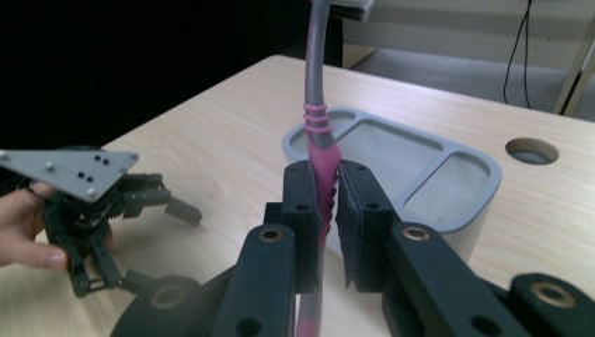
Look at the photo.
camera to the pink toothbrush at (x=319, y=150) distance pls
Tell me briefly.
Roughly 3.6 in from the viewpoint.
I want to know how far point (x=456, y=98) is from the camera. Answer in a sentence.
The camera is 17.7 in from point (x=456, y=98).
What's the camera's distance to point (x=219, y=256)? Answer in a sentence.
It's about 12.4 in away.
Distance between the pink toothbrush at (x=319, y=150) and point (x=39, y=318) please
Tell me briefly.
Approximately 14.2 in.
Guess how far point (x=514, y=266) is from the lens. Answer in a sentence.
It's 9.9 in away.
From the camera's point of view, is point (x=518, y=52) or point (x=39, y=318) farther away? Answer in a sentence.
I think point (x=518, y=52).
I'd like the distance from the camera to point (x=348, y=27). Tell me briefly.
Looks like 70.9 in.
